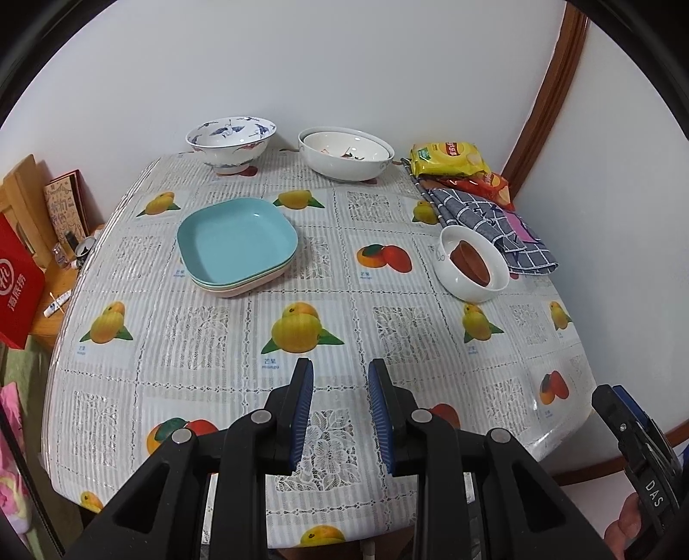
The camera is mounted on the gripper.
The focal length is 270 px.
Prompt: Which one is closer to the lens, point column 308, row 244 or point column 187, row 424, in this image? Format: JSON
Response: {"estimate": "point column 187, row 424"}

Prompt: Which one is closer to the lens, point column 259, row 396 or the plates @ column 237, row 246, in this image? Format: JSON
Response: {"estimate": "point column 259, row 396"}

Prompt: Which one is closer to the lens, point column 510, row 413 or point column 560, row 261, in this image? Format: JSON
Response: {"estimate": "point column 510, row 413"}

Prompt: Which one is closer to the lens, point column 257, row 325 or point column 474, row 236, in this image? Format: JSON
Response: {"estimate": "point column 257, row 325"}

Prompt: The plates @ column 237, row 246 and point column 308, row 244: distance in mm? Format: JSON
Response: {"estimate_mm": 99}

